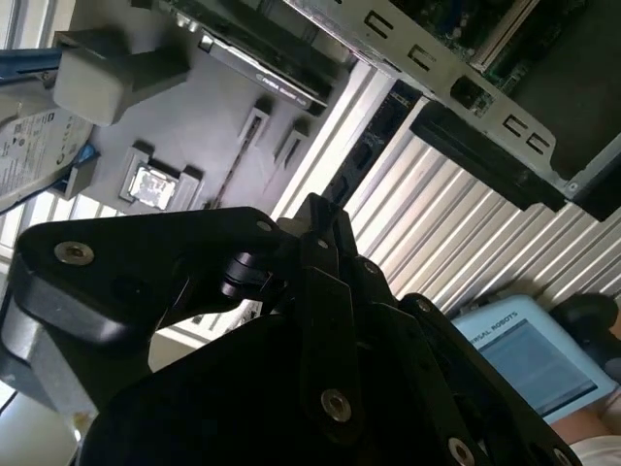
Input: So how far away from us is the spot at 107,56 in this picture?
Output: 27.3 cm
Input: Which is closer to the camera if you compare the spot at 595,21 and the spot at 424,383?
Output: the spot at 424,383
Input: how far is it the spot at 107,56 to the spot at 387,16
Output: 22.0 cm
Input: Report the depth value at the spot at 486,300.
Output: 42.8 cm
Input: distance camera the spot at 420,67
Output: 15.6 cm
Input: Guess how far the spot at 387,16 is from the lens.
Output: 14.8 cm
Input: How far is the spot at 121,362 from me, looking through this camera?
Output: 6.8 cm
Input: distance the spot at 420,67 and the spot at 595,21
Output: 20.8 cm
